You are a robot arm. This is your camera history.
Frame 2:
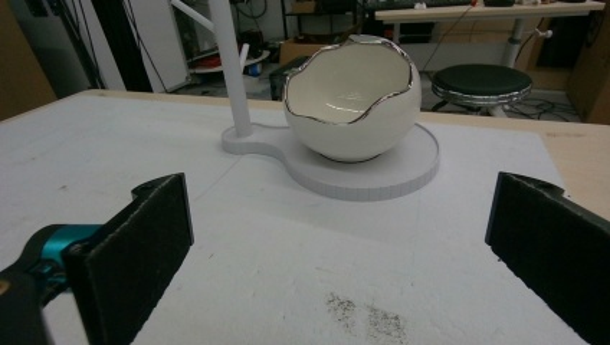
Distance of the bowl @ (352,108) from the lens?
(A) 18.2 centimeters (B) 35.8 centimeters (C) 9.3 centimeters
B
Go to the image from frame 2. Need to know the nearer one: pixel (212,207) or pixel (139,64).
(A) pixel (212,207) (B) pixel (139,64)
A
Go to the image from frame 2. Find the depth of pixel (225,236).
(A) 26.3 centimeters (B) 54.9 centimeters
A
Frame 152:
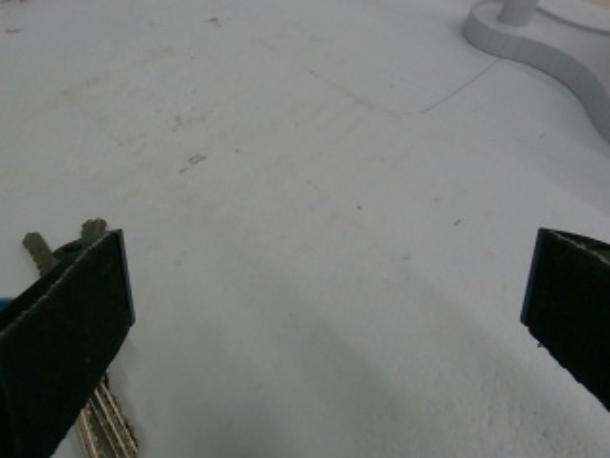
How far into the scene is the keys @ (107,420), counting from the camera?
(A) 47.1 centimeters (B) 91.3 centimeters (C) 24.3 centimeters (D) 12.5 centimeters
D
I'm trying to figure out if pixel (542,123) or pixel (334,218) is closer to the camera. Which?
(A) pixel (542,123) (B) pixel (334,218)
B
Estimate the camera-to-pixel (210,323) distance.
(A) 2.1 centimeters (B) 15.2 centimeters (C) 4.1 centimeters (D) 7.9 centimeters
B
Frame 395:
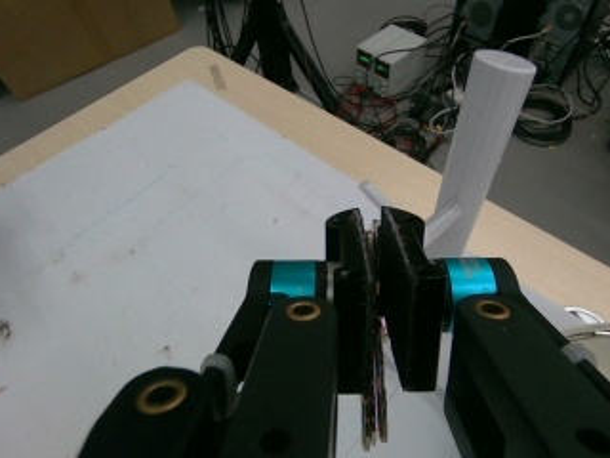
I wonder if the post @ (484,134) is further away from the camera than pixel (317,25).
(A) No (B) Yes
A
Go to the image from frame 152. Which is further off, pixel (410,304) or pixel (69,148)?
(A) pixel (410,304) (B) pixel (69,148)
B
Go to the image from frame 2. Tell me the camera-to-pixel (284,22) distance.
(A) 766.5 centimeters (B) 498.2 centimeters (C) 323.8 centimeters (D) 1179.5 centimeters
C
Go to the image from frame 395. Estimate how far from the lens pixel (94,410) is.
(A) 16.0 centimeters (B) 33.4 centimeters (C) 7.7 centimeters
B
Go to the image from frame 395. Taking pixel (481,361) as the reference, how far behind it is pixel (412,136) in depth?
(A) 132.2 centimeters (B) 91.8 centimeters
A
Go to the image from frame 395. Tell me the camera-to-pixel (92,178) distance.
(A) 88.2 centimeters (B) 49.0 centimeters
B
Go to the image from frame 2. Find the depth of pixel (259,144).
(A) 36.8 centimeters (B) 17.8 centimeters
A
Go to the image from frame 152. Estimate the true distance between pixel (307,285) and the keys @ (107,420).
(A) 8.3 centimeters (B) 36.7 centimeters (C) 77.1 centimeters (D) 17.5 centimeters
A
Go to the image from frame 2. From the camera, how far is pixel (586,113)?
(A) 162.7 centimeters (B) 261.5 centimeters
A
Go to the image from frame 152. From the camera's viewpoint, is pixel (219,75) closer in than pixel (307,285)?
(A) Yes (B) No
B
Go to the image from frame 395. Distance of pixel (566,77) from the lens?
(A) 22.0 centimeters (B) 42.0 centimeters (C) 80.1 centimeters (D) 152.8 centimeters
D
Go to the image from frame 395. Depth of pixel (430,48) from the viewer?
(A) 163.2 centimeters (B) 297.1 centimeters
A
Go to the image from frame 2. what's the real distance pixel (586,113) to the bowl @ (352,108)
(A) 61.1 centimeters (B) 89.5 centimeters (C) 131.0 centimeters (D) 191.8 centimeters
D
